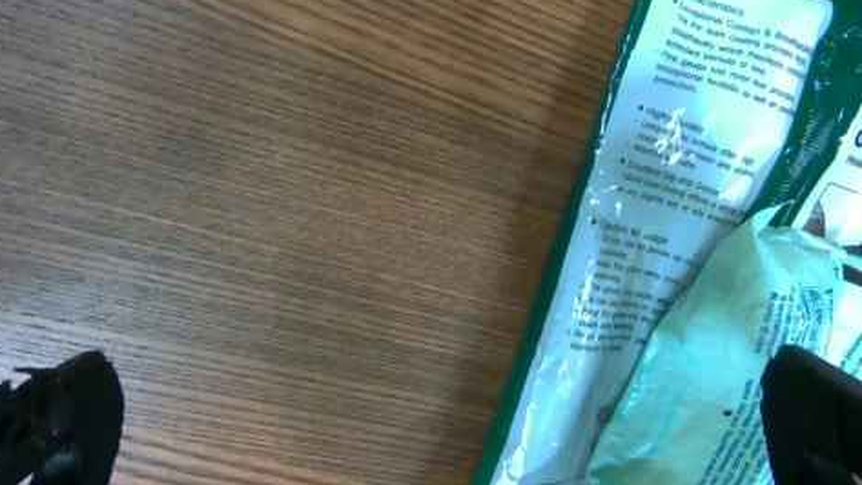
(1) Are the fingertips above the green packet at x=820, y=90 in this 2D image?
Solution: No.
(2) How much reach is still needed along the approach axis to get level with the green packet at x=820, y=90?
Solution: 9.0 cm.
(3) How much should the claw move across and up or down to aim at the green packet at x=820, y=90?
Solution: Right: 10.5 cm / up: 2.0 cm.
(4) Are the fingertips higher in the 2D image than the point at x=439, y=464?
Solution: Yes.
